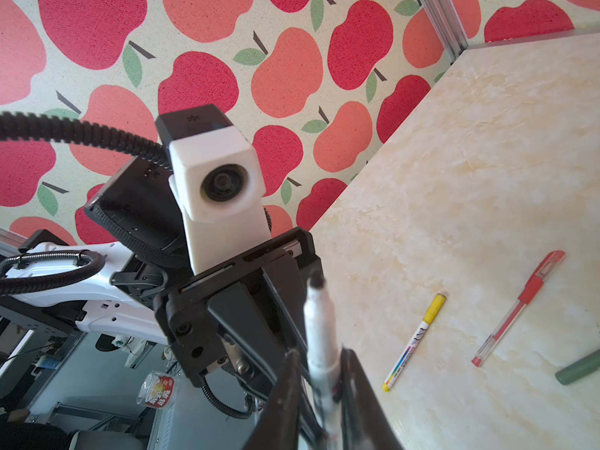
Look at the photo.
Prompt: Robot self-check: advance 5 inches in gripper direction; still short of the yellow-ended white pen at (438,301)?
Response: Yes

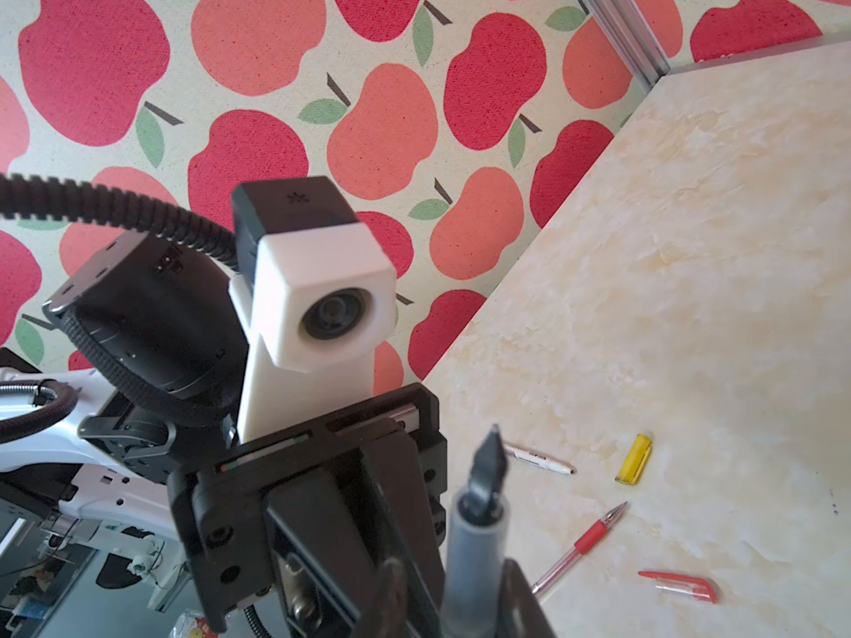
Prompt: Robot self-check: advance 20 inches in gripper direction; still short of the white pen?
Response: No

